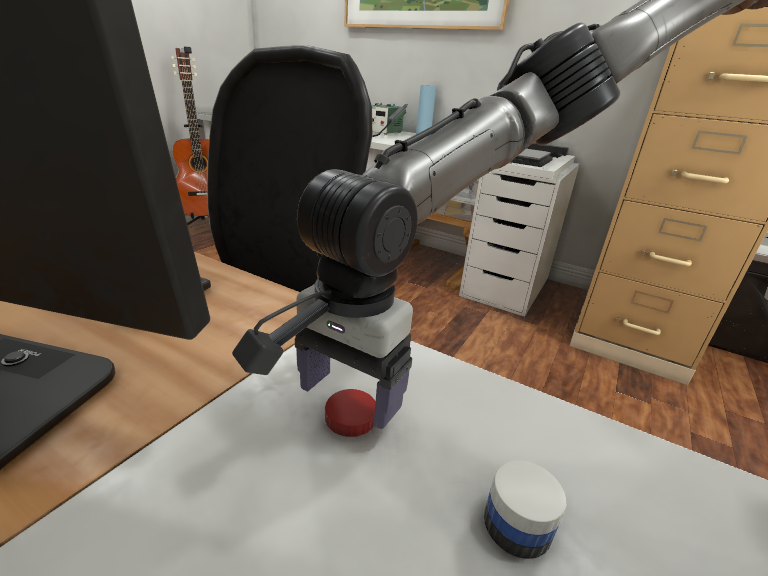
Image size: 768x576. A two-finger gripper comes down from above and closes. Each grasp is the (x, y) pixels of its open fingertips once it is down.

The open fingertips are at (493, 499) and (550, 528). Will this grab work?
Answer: No

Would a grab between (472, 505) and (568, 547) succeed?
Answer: Yes

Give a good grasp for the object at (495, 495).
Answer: [[476, 490], [569, 540]]

